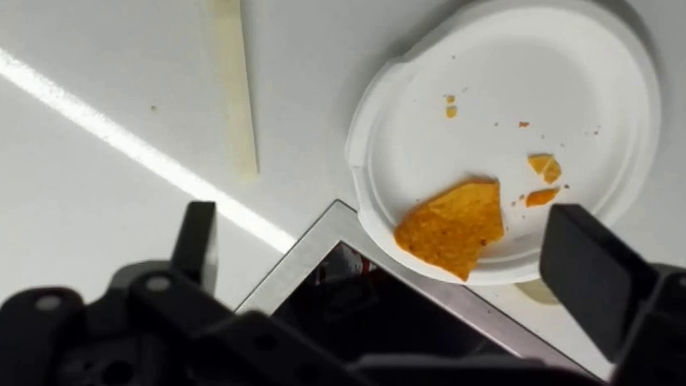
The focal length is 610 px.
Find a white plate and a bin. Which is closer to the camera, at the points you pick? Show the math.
White plate: pixel (524, 67), depth: about 28.5 cm
Bin: pixel (304, 258), depth: about 32.2 cm
Compare the depths: 28.5 < 32.2
Closer to the camera: white plate
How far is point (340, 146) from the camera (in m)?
0.297
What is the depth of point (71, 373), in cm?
9.9
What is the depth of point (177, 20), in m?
0.266
